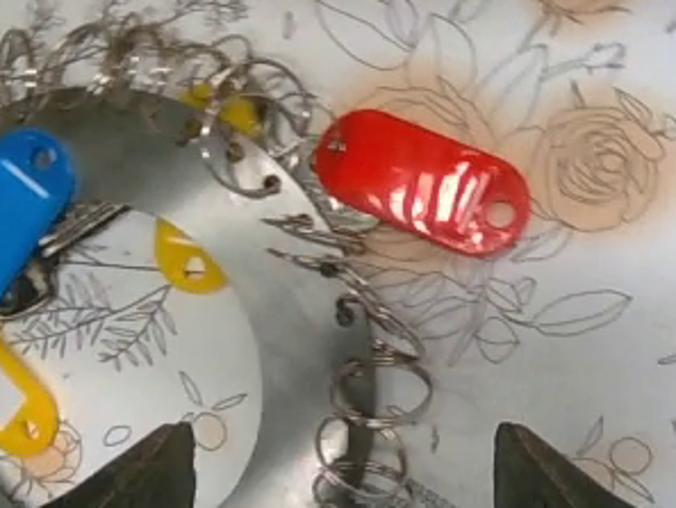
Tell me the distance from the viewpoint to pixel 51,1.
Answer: 22.9 cm
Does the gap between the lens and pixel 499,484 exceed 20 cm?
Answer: no
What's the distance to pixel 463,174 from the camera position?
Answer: 19.0 cm
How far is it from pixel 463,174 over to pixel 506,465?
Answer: 7.4 cm
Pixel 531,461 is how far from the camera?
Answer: 11.9 cm
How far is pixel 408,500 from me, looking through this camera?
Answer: 20.0 cm
